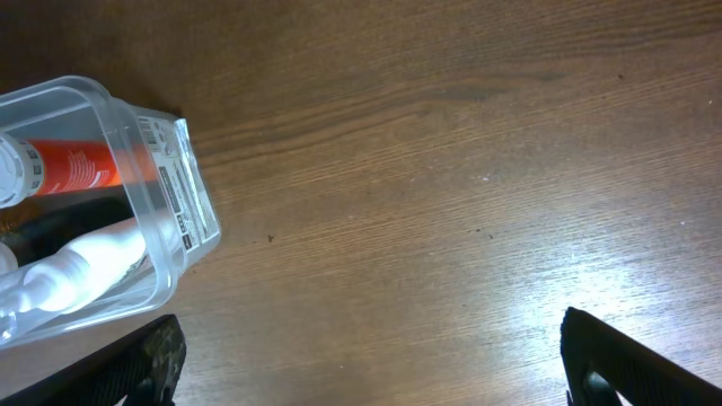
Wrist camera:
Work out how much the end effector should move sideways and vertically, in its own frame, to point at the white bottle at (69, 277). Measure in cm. Aligning the claw with the white bottle at (69, 277) in the tool frame takes 15.2 centimeters to the left and 4.5 centimeters down.
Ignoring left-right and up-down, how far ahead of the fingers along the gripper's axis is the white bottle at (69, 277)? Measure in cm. Approx. 8.4 centimeters.
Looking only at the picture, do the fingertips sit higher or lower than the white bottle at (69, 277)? The fingertips are lower in the picture.
